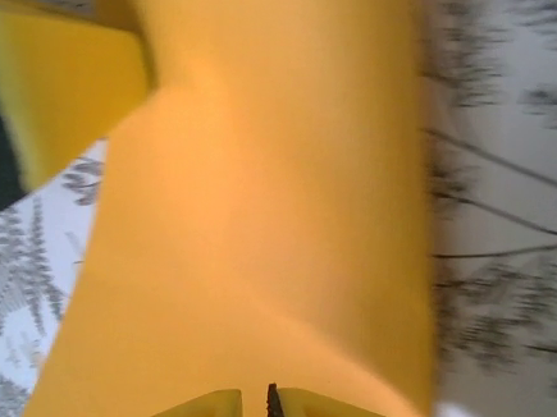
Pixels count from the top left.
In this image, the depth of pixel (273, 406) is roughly 0.085 metres.
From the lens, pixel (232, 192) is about 0.114 metres away.
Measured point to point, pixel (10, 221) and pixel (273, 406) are 0.144 metres apart.
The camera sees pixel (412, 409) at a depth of 0.102 metres.
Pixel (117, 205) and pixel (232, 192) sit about 0.045 metres from each other.
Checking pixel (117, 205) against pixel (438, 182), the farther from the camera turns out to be pixel (117, 205).
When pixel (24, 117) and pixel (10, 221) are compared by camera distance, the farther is pixel (10, 221).
